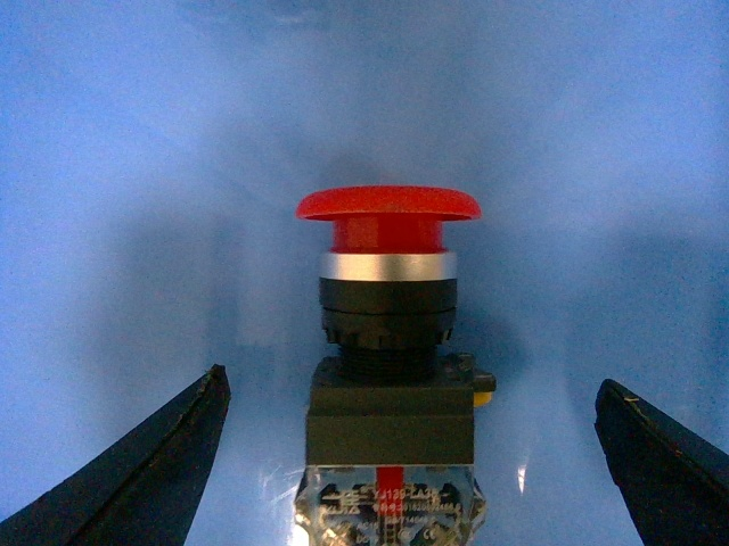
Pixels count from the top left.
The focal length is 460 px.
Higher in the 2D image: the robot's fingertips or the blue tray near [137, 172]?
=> The blue tray near [137, 172]
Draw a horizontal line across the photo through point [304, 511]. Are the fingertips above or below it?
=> Above
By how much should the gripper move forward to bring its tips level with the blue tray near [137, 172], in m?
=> 0.041m
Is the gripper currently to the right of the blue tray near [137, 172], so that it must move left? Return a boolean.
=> True
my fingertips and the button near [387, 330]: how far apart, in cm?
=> 1.4cm
